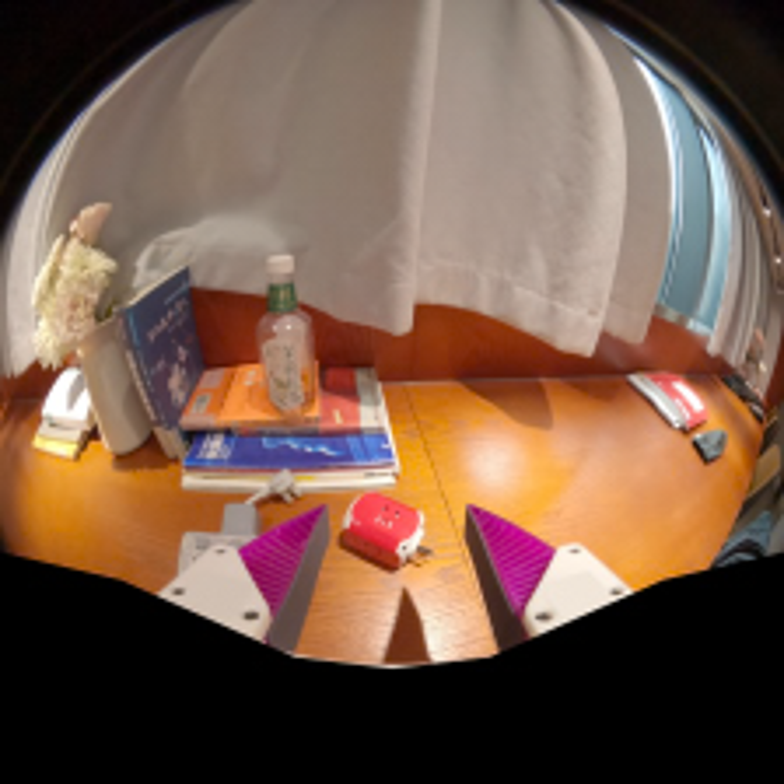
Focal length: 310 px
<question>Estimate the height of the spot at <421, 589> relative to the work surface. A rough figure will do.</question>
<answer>Its height is 0 cm.</answer>
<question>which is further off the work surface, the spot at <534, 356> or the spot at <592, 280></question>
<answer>It's the spot at <592, 280>.</answer>
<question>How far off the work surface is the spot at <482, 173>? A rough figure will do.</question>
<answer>Its height is 38 cm.</answer>
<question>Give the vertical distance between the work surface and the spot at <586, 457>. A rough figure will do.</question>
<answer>It's 0 cm up.</answer>
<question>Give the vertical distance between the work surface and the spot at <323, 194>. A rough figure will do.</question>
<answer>Its height is 32 cm.</answer>
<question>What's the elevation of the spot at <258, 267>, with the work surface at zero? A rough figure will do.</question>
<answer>It's 22 cm up.</answer>
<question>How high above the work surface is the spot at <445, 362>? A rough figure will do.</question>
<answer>It's 4 cm up.</answer>
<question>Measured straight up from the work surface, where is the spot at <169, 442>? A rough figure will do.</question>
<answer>It's 3 cm up.</answer>
